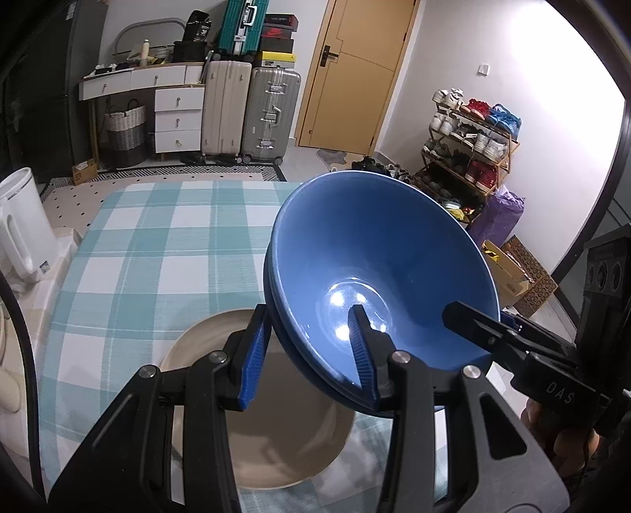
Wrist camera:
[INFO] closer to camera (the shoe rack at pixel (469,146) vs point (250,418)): Point (250,418)
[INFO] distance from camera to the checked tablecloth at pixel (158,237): 0.483 metres
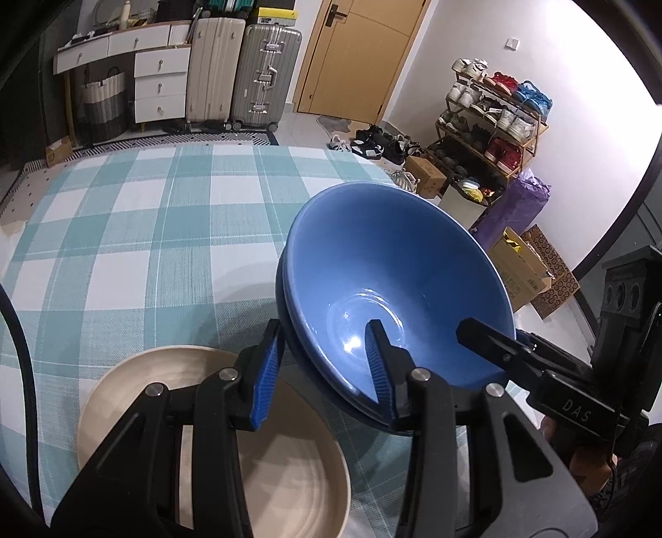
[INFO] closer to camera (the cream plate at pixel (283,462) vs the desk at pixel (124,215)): The cream plate
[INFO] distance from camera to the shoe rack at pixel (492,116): 1.328 metres
